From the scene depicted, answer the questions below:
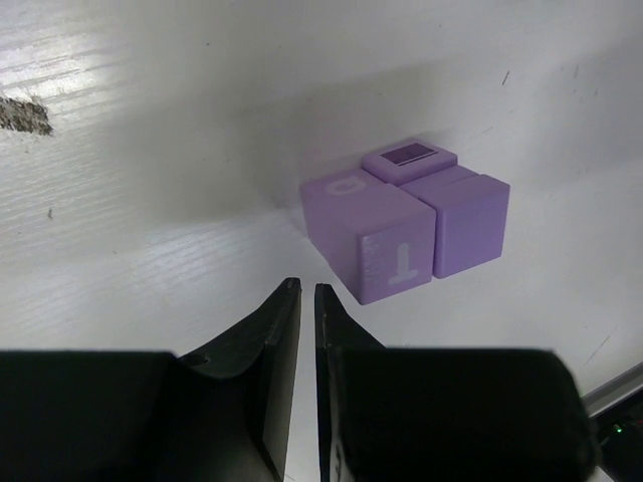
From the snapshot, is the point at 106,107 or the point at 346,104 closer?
the point at 106,107

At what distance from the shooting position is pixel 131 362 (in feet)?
0.111

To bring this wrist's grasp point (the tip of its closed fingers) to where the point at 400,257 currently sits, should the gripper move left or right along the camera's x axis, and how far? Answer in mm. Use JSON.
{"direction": "right", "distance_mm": 32}

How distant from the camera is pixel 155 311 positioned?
6.83 inches

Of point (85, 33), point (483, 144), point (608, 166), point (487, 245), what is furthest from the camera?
point (608, 166)

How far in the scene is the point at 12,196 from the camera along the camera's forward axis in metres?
0.133

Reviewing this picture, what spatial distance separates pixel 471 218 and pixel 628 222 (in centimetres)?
22.6

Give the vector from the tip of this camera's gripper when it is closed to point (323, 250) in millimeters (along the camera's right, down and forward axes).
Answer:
(7, -14, 14)

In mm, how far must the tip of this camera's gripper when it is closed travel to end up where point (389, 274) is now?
34

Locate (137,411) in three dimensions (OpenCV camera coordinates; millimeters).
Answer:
(-16, 14, 33)

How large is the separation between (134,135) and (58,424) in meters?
0.129

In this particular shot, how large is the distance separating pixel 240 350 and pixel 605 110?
0.249 metres

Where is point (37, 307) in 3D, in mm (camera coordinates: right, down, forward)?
(-112, 25, 154)

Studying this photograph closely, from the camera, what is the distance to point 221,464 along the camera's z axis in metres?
0.060

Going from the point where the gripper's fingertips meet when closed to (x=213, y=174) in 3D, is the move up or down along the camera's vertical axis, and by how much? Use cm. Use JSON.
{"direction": "up", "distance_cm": 4.5}

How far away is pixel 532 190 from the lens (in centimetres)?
23.0

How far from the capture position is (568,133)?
21.9cm

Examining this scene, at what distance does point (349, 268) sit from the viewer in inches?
5.40

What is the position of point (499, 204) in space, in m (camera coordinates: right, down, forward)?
(0.063, -0.014, 0.138)

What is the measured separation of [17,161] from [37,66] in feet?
0.104

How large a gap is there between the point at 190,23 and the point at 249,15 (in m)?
0.020

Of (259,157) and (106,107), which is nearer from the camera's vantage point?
(106,107)

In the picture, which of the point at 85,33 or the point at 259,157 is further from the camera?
the point at 259,157

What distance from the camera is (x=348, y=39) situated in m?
0.152

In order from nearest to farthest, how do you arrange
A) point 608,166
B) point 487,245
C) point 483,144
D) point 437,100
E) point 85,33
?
point 85,33
point 487,245
point 437,100
point 483,144
point 608,166

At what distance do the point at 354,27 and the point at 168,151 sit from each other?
0.279ft

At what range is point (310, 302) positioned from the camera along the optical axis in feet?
0.671
